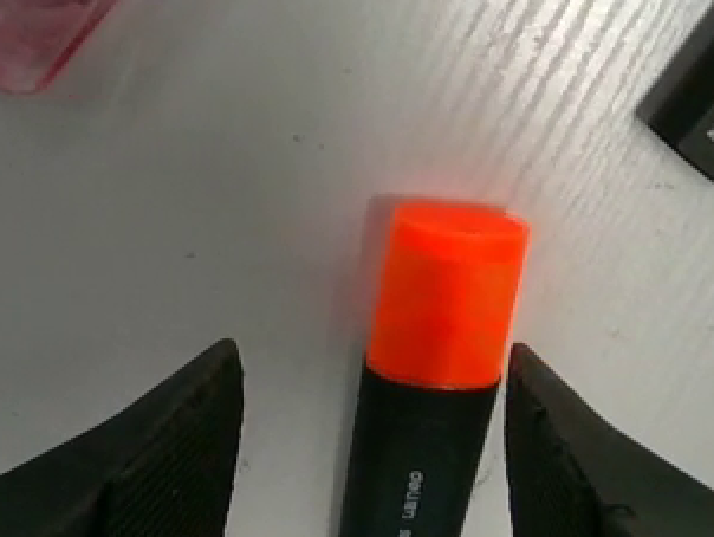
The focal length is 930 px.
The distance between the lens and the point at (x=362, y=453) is 0.187 m.
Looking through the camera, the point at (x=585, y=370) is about 0.195 m away.
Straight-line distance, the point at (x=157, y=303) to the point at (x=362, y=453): 0.051 m.
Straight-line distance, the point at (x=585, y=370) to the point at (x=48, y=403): 0.112 m.
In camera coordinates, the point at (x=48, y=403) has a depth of 0.195 m.
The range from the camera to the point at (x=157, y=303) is 0.187 m.
